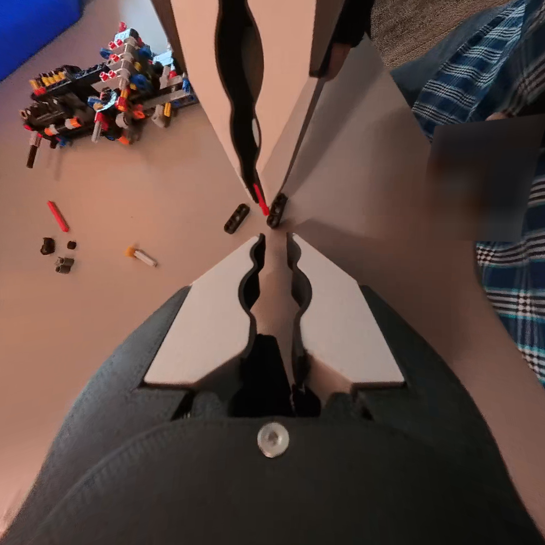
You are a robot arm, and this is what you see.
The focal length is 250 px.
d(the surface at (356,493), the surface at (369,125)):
17.3 cm.
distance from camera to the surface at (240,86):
11.1 cm.
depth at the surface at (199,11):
9.2 cm.
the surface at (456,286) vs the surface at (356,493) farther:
The surface at (456,286).
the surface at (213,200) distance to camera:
18.7 cm.
